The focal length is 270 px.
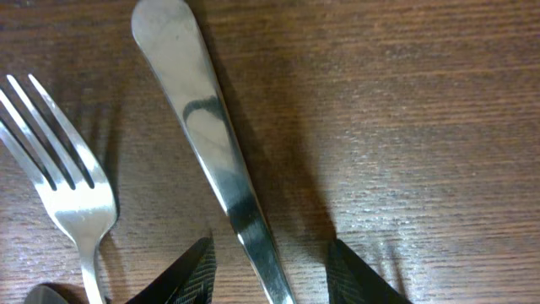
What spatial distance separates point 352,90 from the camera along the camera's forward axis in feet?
0.28

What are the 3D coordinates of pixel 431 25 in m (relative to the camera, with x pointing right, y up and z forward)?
(0.048, 0.037, 0.080)

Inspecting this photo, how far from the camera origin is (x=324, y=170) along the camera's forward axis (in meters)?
0.09

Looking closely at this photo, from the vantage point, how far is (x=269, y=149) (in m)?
0.09

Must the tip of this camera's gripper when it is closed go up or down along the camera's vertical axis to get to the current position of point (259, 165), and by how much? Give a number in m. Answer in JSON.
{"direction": "up", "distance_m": 0.030}

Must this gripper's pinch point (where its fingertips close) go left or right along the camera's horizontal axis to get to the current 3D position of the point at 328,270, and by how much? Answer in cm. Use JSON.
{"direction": "right", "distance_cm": 2.0}

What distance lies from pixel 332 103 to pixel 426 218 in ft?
0.17

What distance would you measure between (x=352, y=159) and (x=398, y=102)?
0.02 m

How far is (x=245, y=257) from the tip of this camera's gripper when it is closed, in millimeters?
10

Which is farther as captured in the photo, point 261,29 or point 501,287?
point 501,287

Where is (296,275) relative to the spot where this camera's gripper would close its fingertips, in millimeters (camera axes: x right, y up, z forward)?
(11, -11, 6)

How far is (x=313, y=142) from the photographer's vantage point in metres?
0.09

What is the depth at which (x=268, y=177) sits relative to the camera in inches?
3.60

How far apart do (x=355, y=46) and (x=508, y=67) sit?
0.05 m

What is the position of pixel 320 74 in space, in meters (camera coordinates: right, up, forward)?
(0.016, 0.023, 0.084)

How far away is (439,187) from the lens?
3.62 inches

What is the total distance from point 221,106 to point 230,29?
0.02 metres

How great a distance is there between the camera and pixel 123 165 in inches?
3.58

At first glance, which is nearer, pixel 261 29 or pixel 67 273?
pixel 261 29

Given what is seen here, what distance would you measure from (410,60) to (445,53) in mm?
11

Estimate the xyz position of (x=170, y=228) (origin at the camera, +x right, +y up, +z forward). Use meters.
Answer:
(-0.034, -0.027, 0.097)

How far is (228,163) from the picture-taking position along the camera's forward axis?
9.0 cm

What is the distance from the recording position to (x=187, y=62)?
83 mm
